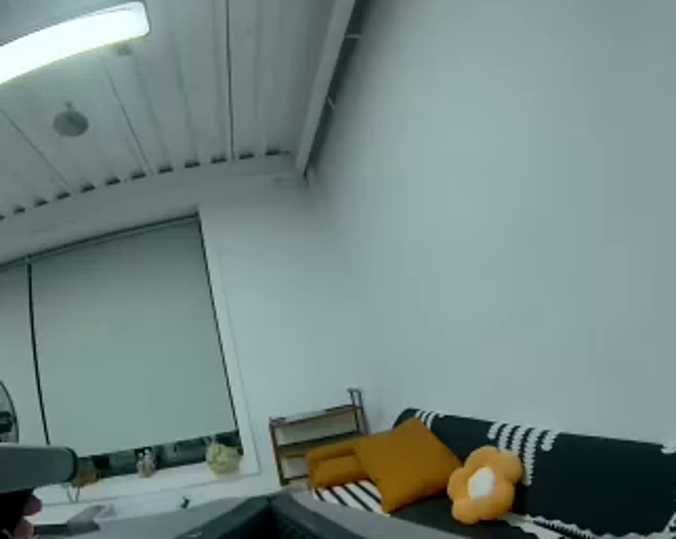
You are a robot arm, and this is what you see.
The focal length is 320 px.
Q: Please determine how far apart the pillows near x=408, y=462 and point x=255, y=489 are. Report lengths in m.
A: 1.50 m
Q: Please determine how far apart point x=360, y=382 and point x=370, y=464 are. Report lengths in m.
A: 1.17 m
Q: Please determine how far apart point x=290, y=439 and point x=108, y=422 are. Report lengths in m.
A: 1.62 m
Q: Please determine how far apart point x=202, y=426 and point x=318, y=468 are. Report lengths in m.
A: 1.28 m
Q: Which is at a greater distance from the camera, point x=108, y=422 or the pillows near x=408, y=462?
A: point x=108, y=422
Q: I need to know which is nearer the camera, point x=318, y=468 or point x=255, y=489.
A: point x=318, y=468
